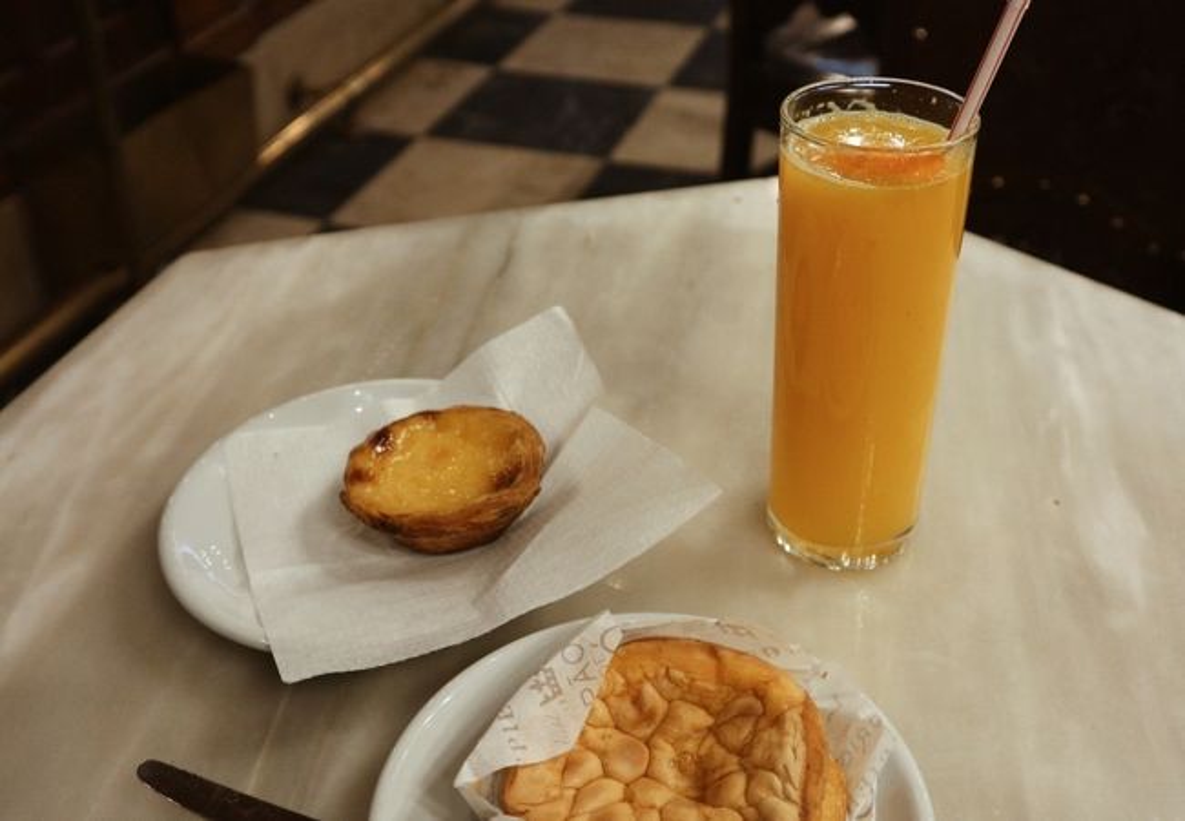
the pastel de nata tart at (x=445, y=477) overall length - 7.1 centimetres
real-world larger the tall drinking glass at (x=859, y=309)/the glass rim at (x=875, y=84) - The tall drinking glass
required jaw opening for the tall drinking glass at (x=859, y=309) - 5.3 centimetres
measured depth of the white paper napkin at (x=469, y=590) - 63.4 centimetres
